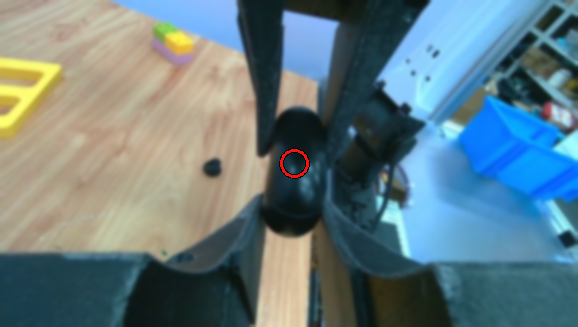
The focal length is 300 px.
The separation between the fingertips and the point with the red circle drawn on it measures 40 mm.
